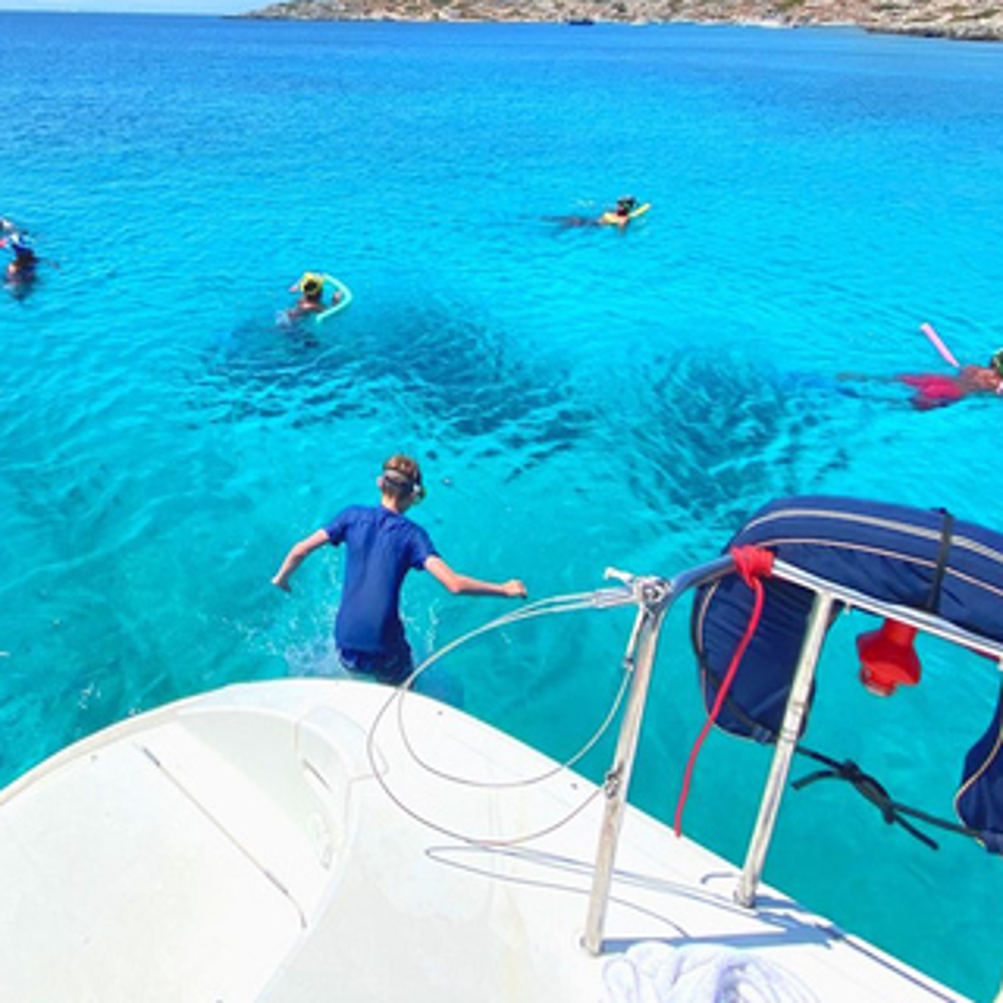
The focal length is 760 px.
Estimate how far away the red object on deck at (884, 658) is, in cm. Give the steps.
Opposite edges: (888, 619), (888, 696)
Actual size ≈ 33.3 cm
Size in the image = 696 − 619 = 77 px
Depth = focal length × actual size ÷ size in the image = 760 × 33.3 ÷ 77 = 328.7 cm
